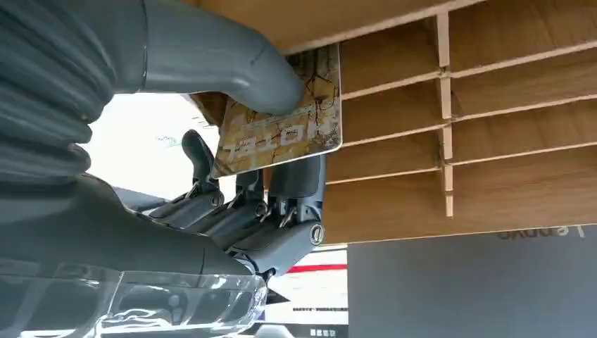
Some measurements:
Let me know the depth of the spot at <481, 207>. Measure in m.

0.203 m

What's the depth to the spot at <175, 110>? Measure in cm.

24.8 cm

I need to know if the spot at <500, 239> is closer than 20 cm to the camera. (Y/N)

N

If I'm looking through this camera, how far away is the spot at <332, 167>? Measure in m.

0.206 m

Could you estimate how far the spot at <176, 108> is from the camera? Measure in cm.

24.5 cm

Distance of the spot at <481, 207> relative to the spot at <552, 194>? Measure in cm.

4.0 cm

